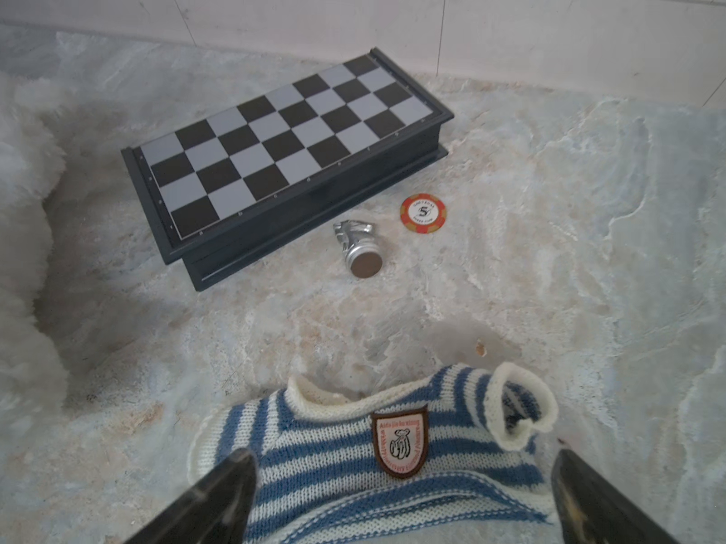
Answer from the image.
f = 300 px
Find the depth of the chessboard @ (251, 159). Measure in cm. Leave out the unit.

24.6

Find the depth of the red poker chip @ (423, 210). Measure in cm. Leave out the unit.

26.7

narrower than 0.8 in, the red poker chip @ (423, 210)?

nope

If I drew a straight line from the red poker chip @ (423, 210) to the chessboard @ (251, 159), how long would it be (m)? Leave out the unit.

0.146

